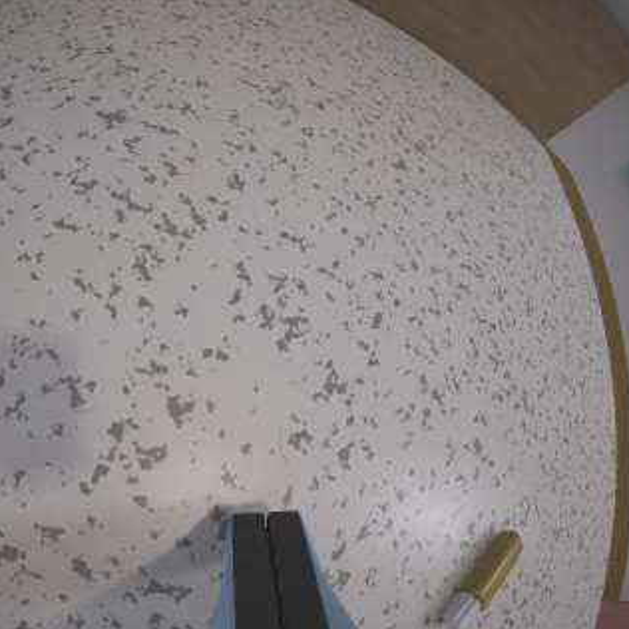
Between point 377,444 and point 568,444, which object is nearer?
point 377,444

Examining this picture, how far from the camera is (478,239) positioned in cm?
22.8

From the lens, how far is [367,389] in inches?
5.60

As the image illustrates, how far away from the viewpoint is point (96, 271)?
0.11 meters

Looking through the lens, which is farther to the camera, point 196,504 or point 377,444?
point 377,444

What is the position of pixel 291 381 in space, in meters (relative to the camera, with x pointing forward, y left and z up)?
(0.127, 0.007, -0.022)

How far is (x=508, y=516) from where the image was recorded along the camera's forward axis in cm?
16.7

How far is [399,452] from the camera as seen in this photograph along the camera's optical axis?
0.461ft

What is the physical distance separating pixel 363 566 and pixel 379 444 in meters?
0.04

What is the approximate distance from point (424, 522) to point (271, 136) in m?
0.18

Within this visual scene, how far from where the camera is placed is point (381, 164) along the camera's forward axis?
0.20 metres

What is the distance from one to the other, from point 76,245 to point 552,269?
335 millimetres

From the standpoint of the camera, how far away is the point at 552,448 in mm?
207

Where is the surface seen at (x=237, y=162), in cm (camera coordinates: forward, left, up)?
(15.1, 2.9, 6.4)

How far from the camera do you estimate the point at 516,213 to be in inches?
11.17

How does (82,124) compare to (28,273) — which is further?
(82,124)

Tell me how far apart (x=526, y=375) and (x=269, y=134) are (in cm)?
19.2
